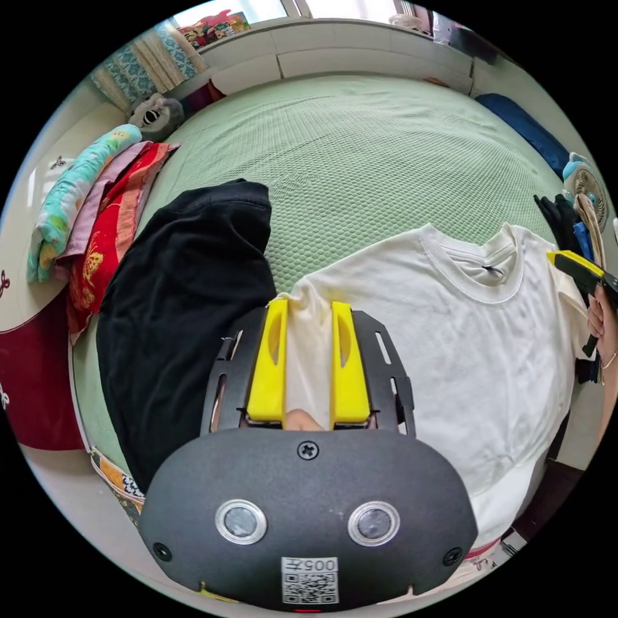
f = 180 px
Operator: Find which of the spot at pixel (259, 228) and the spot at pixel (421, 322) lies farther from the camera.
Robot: The spot at pixel (421, 322) is the farther one.
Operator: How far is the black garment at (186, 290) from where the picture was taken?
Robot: Close to 5.6 inches.
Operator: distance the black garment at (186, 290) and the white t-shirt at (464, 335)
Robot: They're about 11.3 inches apart.
